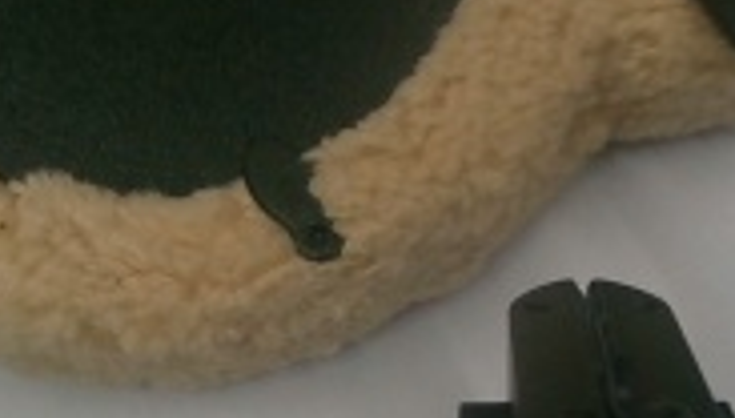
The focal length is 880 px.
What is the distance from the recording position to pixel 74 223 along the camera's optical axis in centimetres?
13.0

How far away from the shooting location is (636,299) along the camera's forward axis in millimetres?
103

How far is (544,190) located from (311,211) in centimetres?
3.8

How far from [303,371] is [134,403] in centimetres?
2.6

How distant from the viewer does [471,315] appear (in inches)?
5.53

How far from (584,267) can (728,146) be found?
3.6 cm

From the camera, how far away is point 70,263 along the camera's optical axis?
0.422ft

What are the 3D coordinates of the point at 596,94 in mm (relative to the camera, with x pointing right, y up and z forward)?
(36, 18, 137)

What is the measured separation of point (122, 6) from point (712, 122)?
9.8cm

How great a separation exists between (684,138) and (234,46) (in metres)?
0.078

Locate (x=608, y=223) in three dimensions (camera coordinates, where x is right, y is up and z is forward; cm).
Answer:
(4.1, -0.2, 14.6)

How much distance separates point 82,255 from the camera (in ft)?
0.422

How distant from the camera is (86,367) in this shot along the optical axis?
13.4 centimetres

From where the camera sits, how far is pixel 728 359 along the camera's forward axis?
13.3 cm

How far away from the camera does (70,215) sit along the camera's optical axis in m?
0.131

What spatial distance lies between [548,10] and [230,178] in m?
0.054

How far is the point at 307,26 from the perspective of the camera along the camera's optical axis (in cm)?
14.0

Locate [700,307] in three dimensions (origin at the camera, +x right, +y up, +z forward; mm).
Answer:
(55, -16, 137)
